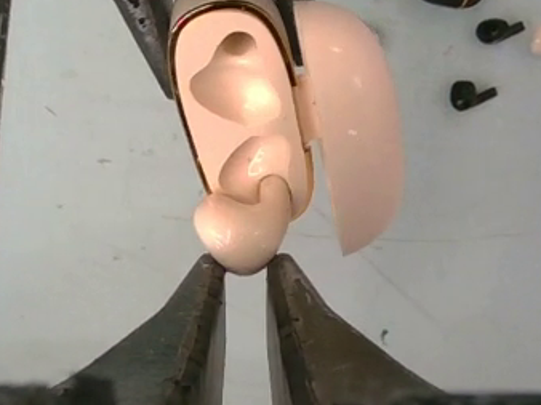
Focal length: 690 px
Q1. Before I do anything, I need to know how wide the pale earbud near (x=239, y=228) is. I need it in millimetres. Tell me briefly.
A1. 18 mm wide.

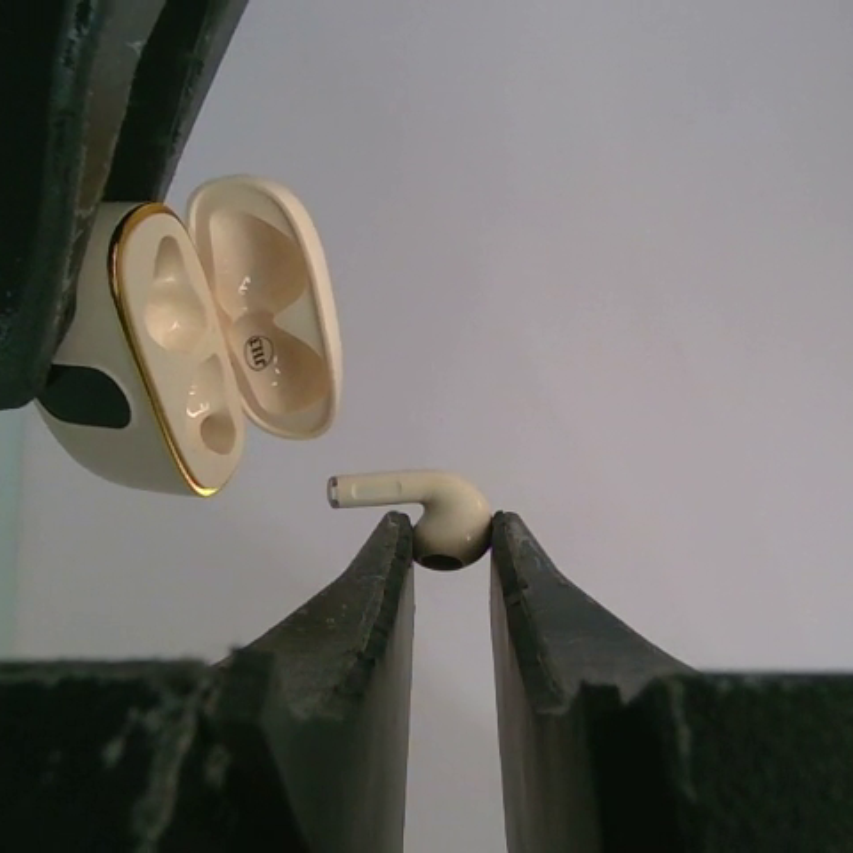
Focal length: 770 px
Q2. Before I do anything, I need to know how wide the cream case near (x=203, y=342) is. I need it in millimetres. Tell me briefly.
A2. 47 mm wide.

